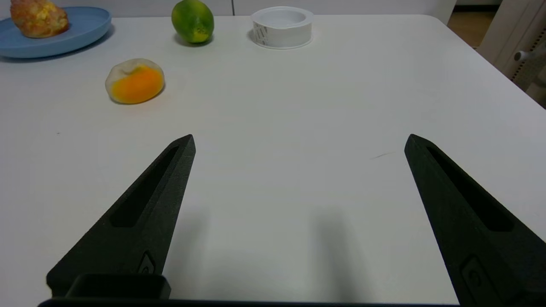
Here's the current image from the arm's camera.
how far the spot at [32, 48] from the spot at [230, 69]
Give it in cm. Round it. Reply in plain English.
Answer: The 3D distance between the spot at [32, 48] and the spot at [230, 69] comes to 31cm.
how far the spot at [419, 104] from the spot at [355, 198]
Give it in cm. Round it. Reply in plain English.
Answer: The 3D distance between the spot at [419, 104] and the spot at [355, 198] comes to 17cm.
how far the spot at [302, 79] from the spot at [45, 180]
Give it in cm. Round it. Reply in plain English.
Answer: The 3D distance between the spot at [302, 79] and the spot at [45, 180] comes to 30cm.
At what distance from the camera does the spot at [45, 180] appear, in cm? Round it. Reply in plain English.
Answer: The spot at [45, 180] has a depth from the camera of 25cm.
Of the spot at [527, 32] and the spot at [230, 69], which sits deeper in the scene? Reply in plain English.
Answer: Of the spot at [527, 32] and the spot at [230, 69], the one farther from the camera is the spot at [527, 32].
So how far away from us is the spot at [355, 198] in this picture, in cm? Round it. Reply in plain English.
Answer: The z-distance from the camera to the spot at [355, 198] is 23cm.
Which is farther away in this picture, the spot at [32, 48] or the spot at [419, 104]? Reply in plain English.
Answer: Comparing the spot at [32, 48] with the spot at [419, 104], the object at greater depth is the spot at [32, 48].
how far away is the spot at [302, 79] from the camera in this shot
Give it in cm. Round it. Reply in plain English.
Answer: Seen from the camera, the spot at [302, 79] lies at a depth of 37cm.
